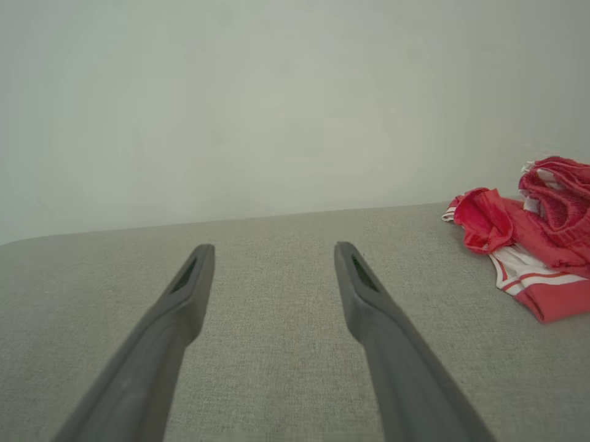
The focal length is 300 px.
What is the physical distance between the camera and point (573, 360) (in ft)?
0.666

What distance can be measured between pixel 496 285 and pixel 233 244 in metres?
0.280

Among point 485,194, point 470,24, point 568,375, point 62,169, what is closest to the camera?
point 568,375

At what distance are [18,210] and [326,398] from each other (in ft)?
2.789

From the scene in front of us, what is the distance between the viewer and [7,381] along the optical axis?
0.765ft

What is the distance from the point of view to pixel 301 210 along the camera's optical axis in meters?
0.618

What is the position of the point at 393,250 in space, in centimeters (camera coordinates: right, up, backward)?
(10.5, -3.1, -33.0)

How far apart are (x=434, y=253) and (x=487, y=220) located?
7.6cm

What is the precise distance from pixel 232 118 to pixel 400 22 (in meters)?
0.311

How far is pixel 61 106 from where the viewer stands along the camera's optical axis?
22.25 inches

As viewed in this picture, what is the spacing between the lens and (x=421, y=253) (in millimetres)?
321

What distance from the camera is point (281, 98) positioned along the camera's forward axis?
52.6cm

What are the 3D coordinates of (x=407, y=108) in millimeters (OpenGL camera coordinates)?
(189, 190, -518)

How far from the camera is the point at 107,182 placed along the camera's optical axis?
629mm

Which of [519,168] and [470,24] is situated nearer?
[470,24]

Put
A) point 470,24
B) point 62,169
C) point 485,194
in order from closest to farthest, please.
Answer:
point 485,194 → point 470,24 → point 62,169

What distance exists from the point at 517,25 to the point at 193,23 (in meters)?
0.506

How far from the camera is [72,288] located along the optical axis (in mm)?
333

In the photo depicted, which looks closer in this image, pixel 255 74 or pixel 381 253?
pixel 381 253

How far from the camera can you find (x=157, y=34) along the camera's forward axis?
0.496 m

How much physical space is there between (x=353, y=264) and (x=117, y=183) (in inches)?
26.26

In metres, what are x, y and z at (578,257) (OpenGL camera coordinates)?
(0.231, -0.030, -0.248)

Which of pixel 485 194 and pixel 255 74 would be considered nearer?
pixel 485 194
